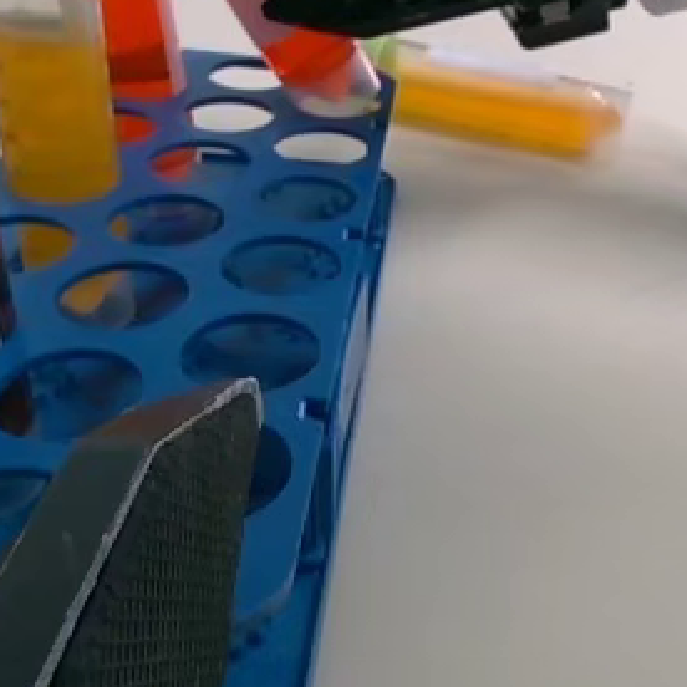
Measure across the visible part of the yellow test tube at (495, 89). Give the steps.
Physical size ≈ 3.5 cm
Edge pixels: (485, 141), (502, 61)
Apparent size = √((502 − 485)² + (141 − 61)²) = 82 px
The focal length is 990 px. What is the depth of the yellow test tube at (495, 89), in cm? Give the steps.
Depth = focal length × physical size ÷ apparent size = 990 × 3.5 ÷ 82 = 42.3 cm
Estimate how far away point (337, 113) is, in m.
0.31
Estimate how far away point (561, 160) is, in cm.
41.0
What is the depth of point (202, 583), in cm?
8.5
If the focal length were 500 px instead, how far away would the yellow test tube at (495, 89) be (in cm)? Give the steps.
Depth = focal length × physical size ÷ apparent size = 500 × 3.5 ÷ 82 = 21.3 cm
